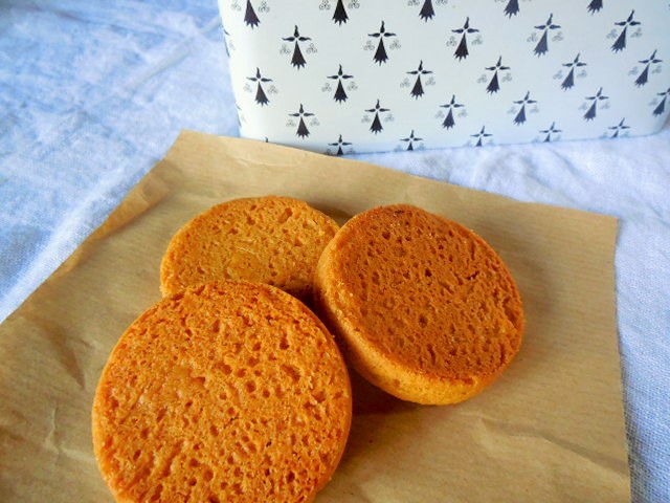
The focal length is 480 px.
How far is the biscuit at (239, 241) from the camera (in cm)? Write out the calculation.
Opposite edges: (169, 241), (326, 246)
Actual size ≈ 5.2 cm
Size in pixels = √((326 - 169)² + (246 - 241)²) = 157 px
Depth = focal length × actual size / size in pixels = 480 × 5.2 / 157 = 15.9 cm
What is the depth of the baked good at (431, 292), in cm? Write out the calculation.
Opposite edges: (319, 304), (523, 304)
Actual size ≈ 6.1 cm
Size in pixels = 523 - 319 = 204 px
Depth = focal length × actual size / size in pixels = 480 × 6.1 / 204 = 14.4 cm
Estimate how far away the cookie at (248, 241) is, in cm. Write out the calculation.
Opposite edges: (167, 245), (325, 247)
Actual size ≈ 5.3 cm
Size in pixels = √((325 - 167)² + (247 - 245)²) = 158 px
Depth = focal length × actual size / size in pixels = 480 × 5.3 / 158 = 16.1 cm
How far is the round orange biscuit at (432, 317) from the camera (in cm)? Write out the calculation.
Opposite edges: (318, 304), (522, 304)
Actual size ≈ 6.1 cm
Size in pixels = 522 - 318 = 204 px
Depth = focal length × actual size / size in pixels = 480 × 6.1 / 204 = 14.4 cm
